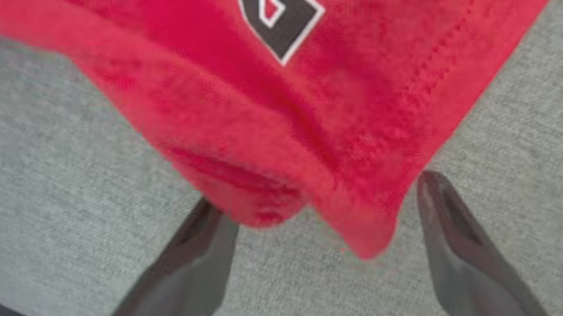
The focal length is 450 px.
What's the z-distance of the spot at (276,97) from the camera (cm)?
9.6 centimeters.
How far do you reckon the spot at (204,210) is from the spot at (276,97) (cm)?
2.8 centimeters.
How long would a straight line from the spot at (473,165) to the spot at (127,188) be (cm)?
8.7 centimeters.
what is the distance from camera to the spot at (58,305) minus the distance to the spot at (473,165)
(Unit: cm)
3.1 centimeters.
